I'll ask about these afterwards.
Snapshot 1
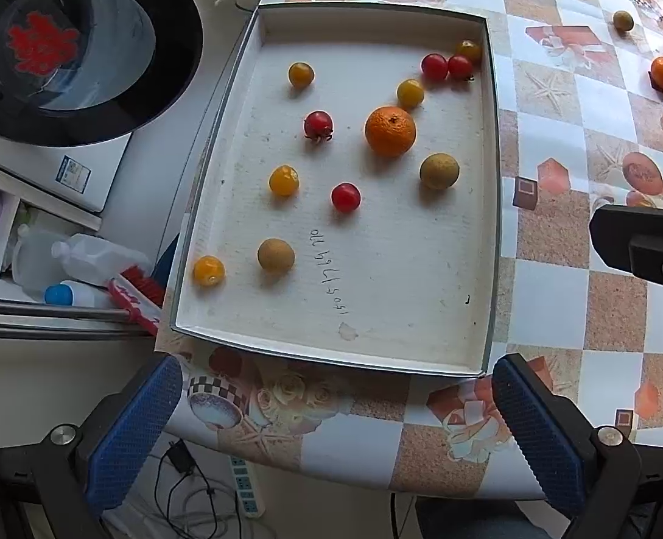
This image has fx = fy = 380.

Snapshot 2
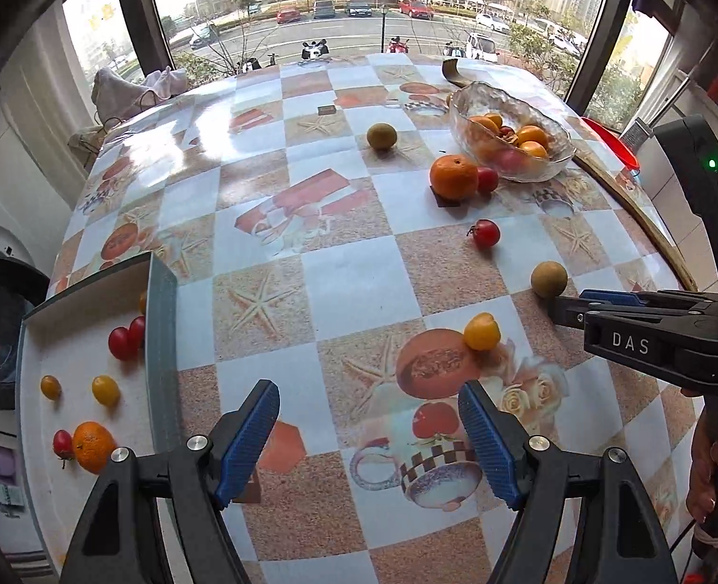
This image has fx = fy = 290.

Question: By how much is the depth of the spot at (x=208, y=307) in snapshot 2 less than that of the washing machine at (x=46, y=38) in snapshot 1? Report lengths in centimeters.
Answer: 19 centimeters

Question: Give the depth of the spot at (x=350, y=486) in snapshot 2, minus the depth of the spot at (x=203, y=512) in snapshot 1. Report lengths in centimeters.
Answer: -64 centimeters

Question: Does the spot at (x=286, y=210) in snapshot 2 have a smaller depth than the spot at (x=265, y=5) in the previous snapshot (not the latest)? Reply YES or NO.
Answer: YES

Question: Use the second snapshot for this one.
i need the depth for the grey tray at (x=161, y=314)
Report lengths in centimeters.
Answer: about 16 centimeters

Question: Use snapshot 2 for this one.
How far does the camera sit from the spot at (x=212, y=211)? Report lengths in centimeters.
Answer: about 22 centimeters

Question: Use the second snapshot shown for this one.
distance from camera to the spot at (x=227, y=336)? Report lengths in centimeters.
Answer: about 17 centimeters

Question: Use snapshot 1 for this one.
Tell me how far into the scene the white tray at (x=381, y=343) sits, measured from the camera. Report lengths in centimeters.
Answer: about 25 centimeters

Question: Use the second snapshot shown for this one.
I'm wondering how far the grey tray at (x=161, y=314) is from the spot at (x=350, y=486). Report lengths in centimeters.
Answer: about 15 centimeters

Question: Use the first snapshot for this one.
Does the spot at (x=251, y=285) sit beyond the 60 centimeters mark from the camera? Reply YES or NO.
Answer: NO

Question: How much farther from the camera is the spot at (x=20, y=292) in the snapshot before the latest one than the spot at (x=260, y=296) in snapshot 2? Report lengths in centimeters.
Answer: 43 centimeters

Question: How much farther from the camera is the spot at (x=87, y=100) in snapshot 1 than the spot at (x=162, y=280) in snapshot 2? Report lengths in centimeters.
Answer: 45 centimeters

